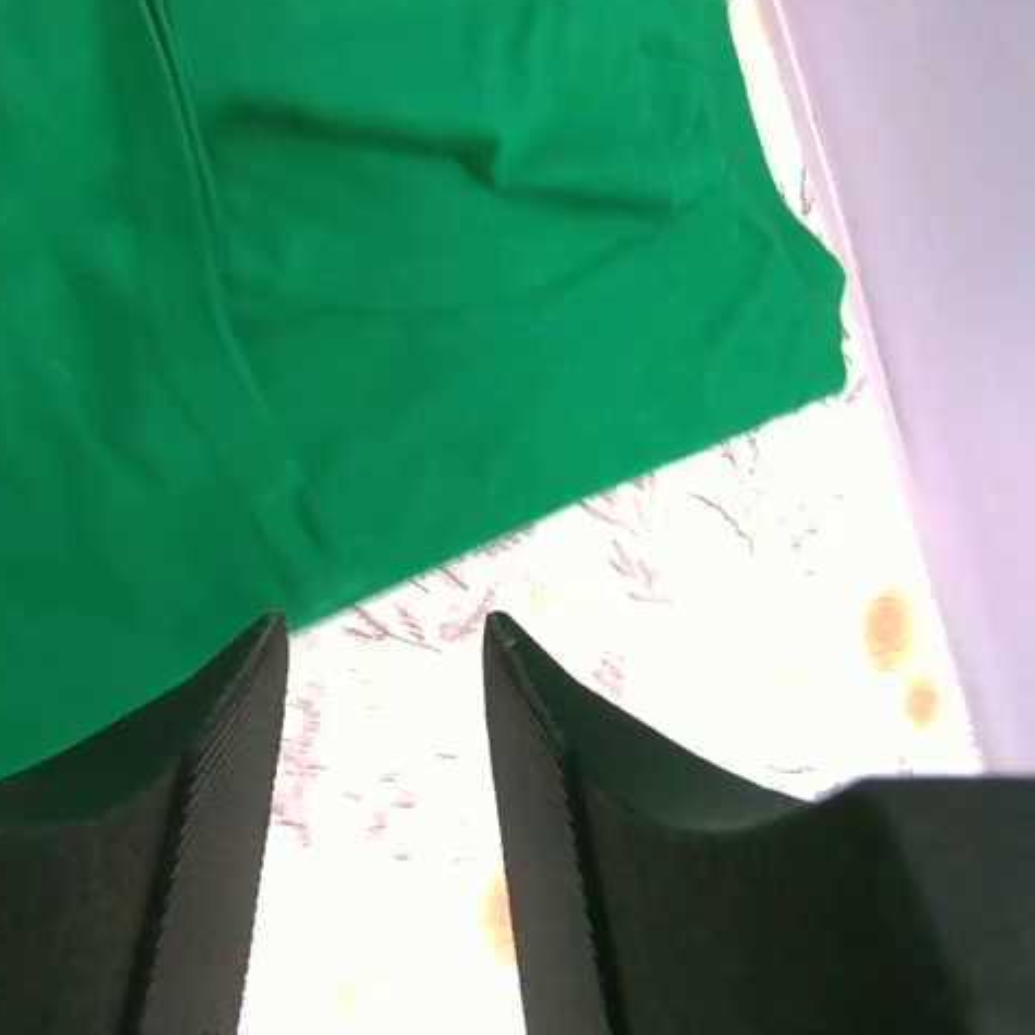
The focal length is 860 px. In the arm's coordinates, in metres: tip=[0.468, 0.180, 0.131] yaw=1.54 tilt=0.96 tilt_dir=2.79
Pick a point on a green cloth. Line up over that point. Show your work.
Green cloth: pixel (136, 321)
Spot straight below the gripper: (232, 594)
Error right in the picture ≈ -0.029 m
Error up in the picture ≈ 0.076 m
Picture right, in the arm's axes = (cos(yaw), sin(yaw)) = (cos(1.54), sin(1.54)) = (0.031, 1.000)
Picture up, in the arm's axes = (-sin(yaw), cos(yaw)) = (-1.000, 0.031)
Move = error right · picture right + error up · picture up = -0.029 · (0.031, 1.000) + 0.076 · (-1.000, 0.031) = (-0.077, -0.027) m
New position = tip + move = (0.468, 0.180) + (-0.077, -0.027) = (0.391, 0.153) m
Length of the move = √((-0.077)² + (-0.027)²) = 0.082 m
Lined up before the move (within 0.02 m)? 0.082 ≥ 0.02, so no
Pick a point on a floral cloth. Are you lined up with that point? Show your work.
Floral cloth: pixel (735, 593)
Spot straight below the gripper: (232, 594)
Error right in the picture ≈ 0.198 m
Error up in the picture ≈ -0.005 m
Picture right, in the arm's axes = (cos(yaw), sin(yaw)) = (cos(1.54), sin(1.54)) = (0.031, 1.000)
Picture up, in the arm's axes = (-sin(yaw), cos(yaw)) = (-1.000, 0.031)
Move = error right · picture right + error up · picture up = 0.198 · (0.031, 1.000) + (-0.005) · (-1.000, 0.031) = (0.011, 0.198) m
New position = tip + move = (0.468, 0.180) + (0.011, 0.198) = (0.479, 0.378) m
Length of the move = √(0.011² + 0.198²) = 0.198 m
Lined up (within 0.02 m)? 0.198 ≥ 0.02, so no
